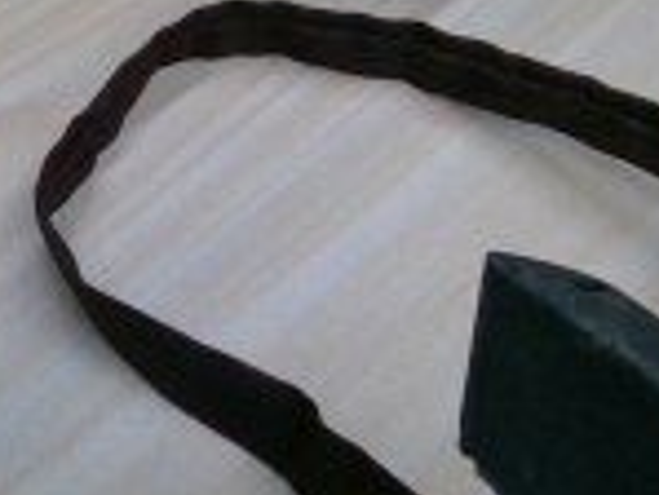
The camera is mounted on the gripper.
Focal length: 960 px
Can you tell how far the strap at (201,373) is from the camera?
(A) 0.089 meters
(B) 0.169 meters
B
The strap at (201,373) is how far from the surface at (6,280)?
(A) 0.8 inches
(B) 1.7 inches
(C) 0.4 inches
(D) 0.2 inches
B
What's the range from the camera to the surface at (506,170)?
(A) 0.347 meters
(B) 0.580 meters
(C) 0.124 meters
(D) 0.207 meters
D
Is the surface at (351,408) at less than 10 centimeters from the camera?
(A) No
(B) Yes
A
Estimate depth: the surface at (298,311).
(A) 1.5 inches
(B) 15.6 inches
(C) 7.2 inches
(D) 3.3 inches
C
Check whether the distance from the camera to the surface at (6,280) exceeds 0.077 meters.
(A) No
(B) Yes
B
